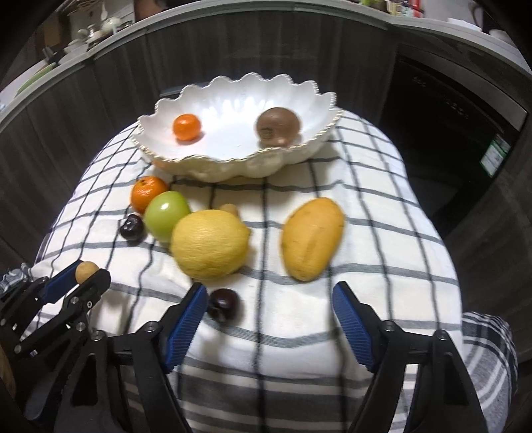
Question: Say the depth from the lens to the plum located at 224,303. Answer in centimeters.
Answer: 13.6cm

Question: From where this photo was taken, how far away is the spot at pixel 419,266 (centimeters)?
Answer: 17.1cm

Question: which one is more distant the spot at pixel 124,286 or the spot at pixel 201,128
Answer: the spot at pixel 201,128

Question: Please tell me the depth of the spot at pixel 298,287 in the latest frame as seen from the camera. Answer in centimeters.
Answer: 16.6cm

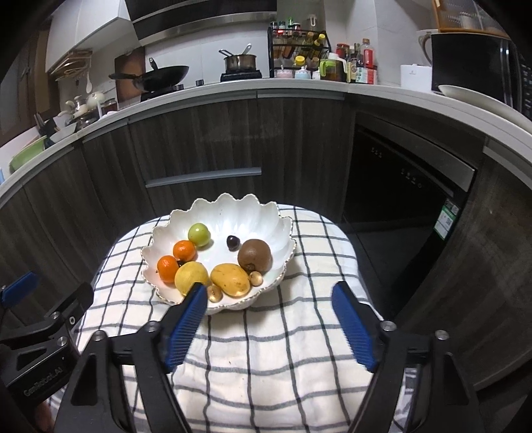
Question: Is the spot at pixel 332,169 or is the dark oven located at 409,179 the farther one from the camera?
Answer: the spot at pixel 332,169

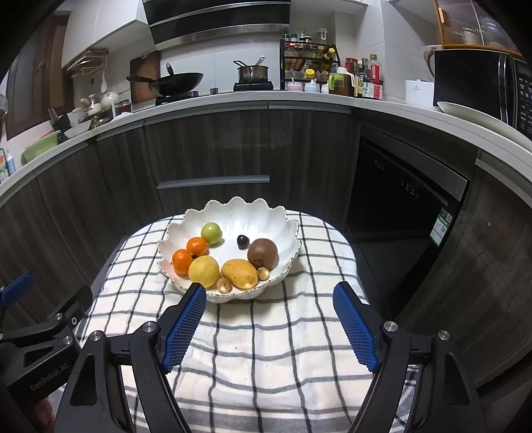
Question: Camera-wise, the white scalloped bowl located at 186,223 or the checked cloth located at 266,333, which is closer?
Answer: the checked cloth

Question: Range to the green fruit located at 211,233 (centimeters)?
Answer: 44.0cm

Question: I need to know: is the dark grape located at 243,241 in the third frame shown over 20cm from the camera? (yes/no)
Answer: yes

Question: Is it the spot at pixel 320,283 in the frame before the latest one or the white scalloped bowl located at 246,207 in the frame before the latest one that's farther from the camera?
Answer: the white scalloped bowl located at 246,207 in the frame before the latest one

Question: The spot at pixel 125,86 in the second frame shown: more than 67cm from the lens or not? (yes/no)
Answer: yes

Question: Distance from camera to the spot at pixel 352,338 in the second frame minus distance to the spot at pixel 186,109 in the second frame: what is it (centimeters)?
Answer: -61.1cm

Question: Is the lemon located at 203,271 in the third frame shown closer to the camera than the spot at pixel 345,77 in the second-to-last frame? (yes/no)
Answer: yes

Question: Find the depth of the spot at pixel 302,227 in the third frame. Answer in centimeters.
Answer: 52.3cm

